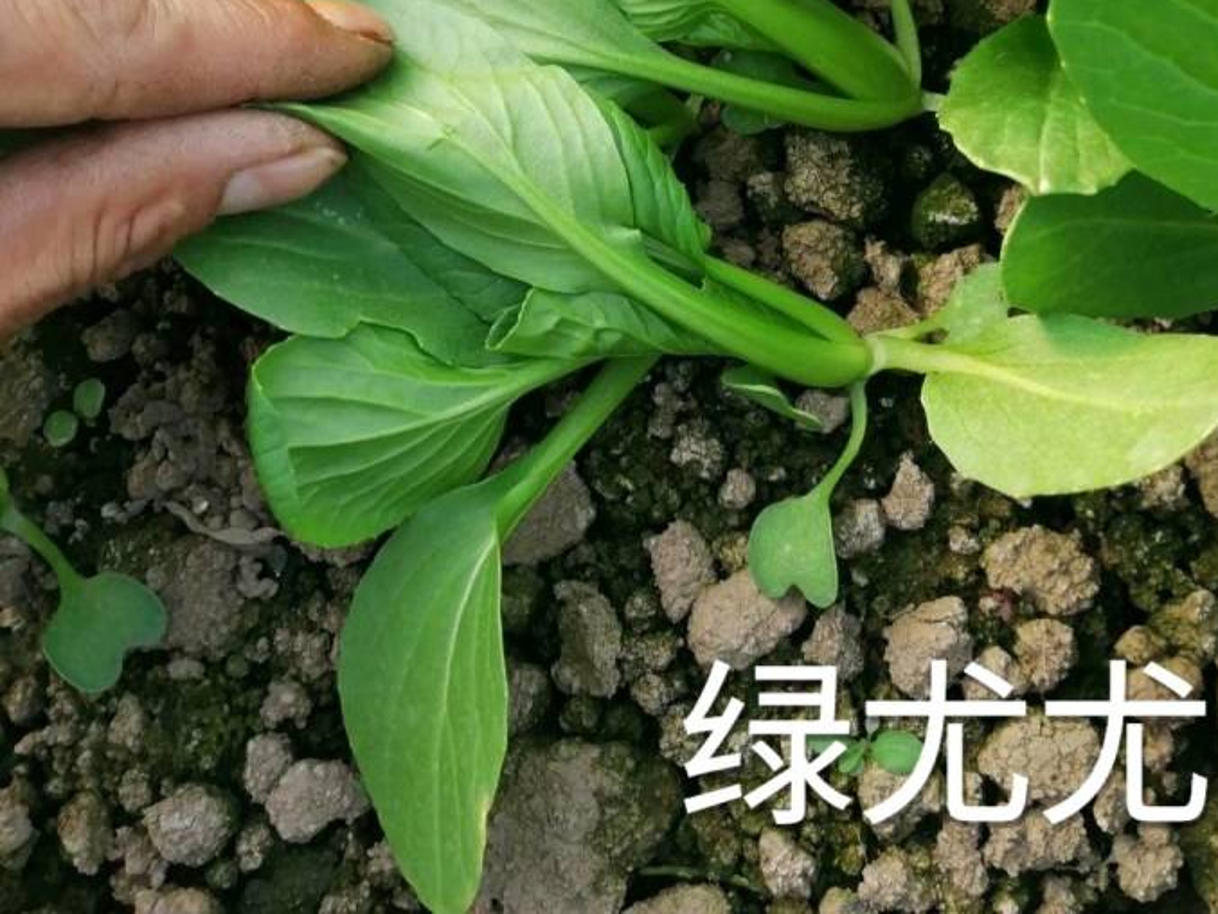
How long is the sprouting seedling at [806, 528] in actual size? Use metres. 0.025 m
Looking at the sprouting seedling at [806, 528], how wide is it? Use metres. 0.009 m
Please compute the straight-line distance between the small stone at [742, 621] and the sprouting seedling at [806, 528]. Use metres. 0.015 m
